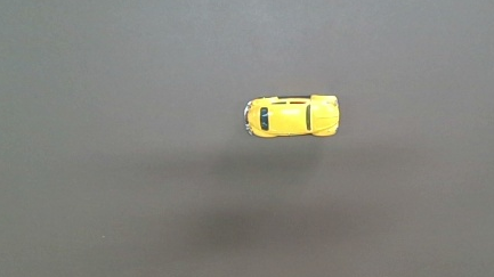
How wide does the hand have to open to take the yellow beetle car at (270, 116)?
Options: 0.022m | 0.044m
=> 0.044m
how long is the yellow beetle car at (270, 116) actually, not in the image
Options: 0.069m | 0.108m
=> 0.108m
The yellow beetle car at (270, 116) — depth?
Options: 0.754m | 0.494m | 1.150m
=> 0.494m
